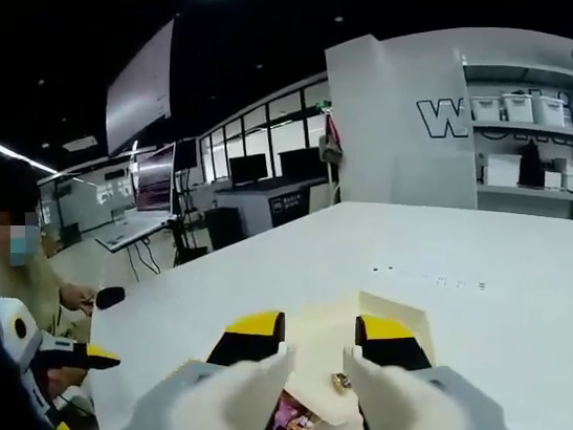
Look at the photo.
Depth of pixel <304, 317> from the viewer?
301 millimeters
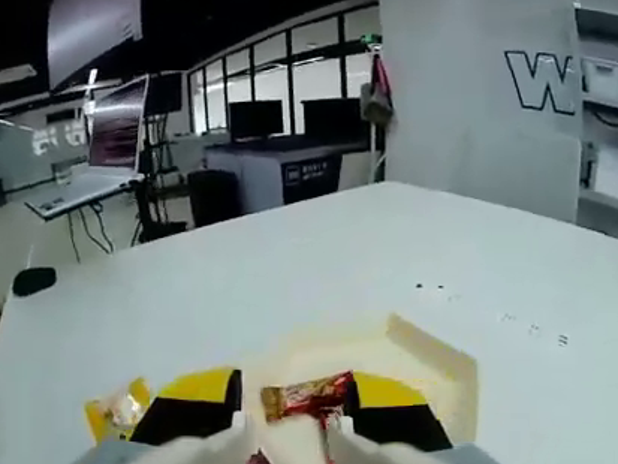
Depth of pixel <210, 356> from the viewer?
314 millimeters
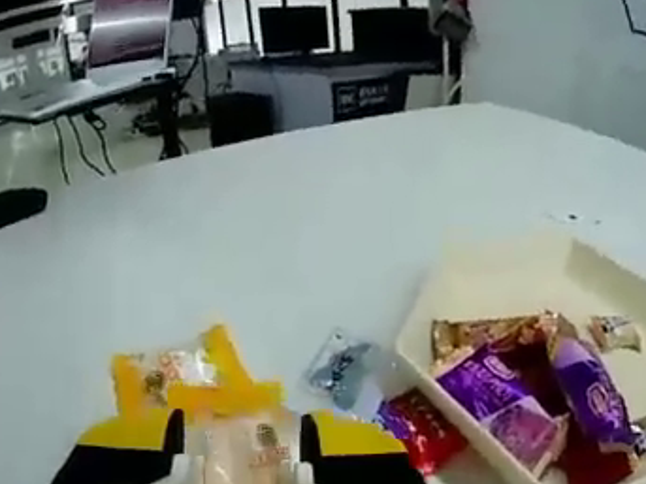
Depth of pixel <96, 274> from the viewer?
292 millimeters
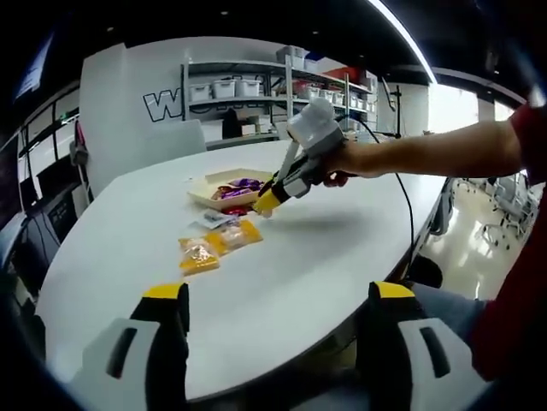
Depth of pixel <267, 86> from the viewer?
2629 millimeters
